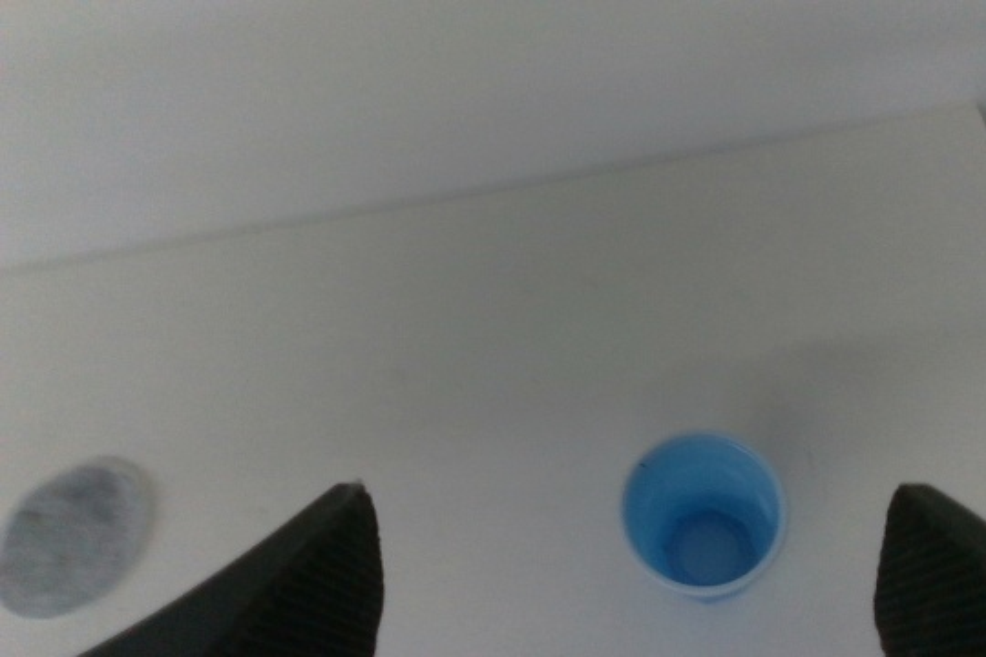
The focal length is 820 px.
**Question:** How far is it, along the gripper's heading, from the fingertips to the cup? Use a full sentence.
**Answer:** Only counting the approach direction, the cup is forward of the fingertip plane by 26.6 centimeters.

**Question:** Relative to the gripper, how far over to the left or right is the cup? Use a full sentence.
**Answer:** The side offset from the fingertips to the cup works out to 5.6 centimeters to the right.

